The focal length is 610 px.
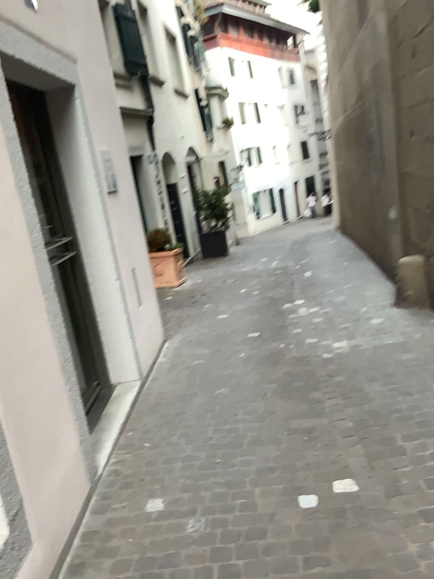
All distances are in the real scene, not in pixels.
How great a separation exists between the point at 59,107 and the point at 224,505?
2.74 m

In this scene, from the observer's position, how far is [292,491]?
8.93ft

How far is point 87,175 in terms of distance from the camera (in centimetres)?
417

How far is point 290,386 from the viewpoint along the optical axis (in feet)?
13.2

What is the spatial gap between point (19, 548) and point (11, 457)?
1.01ft

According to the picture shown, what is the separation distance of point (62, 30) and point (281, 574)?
3.33m

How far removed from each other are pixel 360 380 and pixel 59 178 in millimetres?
2415

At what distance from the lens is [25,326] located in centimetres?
245

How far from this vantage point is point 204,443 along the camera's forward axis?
3.35 m

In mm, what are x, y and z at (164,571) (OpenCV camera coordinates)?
(-198, 1066, 2270)

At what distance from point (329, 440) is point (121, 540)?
122cm

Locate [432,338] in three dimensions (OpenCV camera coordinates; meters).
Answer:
(1.62, 0.36, 4.54)

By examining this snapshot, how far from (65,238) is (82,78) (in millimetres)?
1090

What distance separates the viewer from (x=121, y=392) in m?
4.19

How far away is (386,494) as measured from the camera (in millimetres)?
2587

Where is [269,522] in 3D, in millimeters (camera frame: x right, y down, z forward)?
(221, 970, 2494)

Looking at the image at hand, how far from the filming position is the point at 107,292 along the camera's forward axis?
4.25 m

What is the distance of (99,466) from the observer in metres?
3.14
